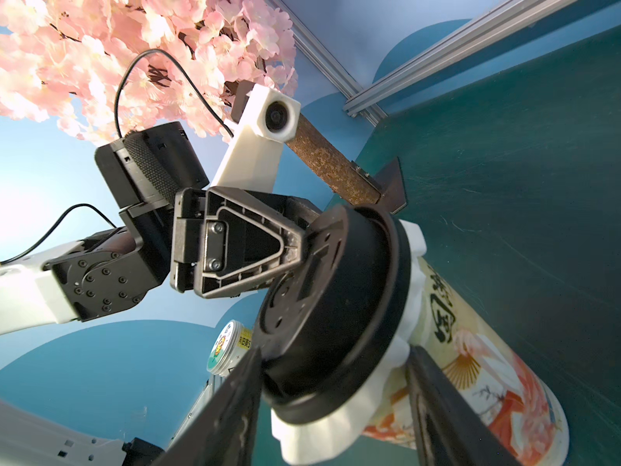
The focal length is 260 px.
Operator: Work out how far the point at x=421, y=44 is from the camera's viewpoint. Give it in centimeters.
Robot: 47.7cm from the camera.
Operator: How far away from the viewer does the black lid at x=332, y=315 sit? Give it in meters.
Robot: Somewhere near 0.090m.
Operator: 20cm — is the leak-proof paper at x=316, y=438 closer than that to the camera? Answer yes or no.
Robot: Yes
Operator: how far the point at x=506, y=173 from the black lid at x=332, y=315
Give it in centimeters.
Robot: That's roughly 28.9cm.
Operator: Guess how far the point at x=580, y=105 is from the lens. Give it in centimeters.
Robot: I'd estimate 23.8cm.
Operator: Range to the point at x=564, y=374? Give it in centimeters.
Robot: About 16.2cm from the camera.
